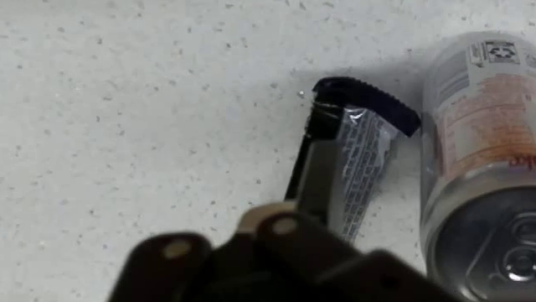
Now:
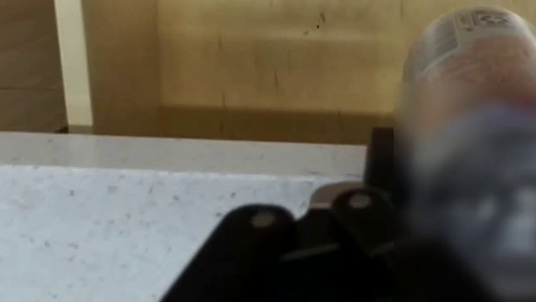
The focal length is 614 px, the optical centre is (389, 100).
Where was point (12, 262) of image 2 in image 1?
[268, 29]
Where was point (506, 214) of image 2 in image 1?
moved
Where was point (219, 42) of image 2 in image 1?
out of view
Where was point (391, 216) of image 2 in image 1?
on the gripper
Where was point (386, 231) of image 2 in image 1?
on the gripper
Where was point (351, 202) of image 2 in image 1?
on the gripper
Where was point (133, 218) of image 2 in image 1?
out of view
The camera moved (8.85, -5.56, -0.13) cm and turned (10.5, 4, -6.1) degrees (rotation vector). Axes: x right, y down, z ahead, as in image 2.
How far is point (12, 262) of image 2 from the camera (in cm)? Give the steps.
Match in image 1: (268, 29)
Lens distortion: small
With the camera's turn undone = (268, 29) rotated by (-10.5, -4, 6.1) degrees = (226, 127)
Parallax in x = 226 - 12 = 214 px
Pixels from centre = 226 - 389 = -163 px
Depth = (focal length * move right - pixels from centre * move ahead) / parallax = (614 * 8.85 - (-163) * (-0.13)) / 214 = (5433.9 - 21.19) / 214 = 5412.71 / 214 = 25.3 cm
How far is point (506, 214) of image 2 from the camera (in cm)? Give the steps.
Match in image 1: it moved, so can't triangulate
Depth by eye ~ 14.1 cm
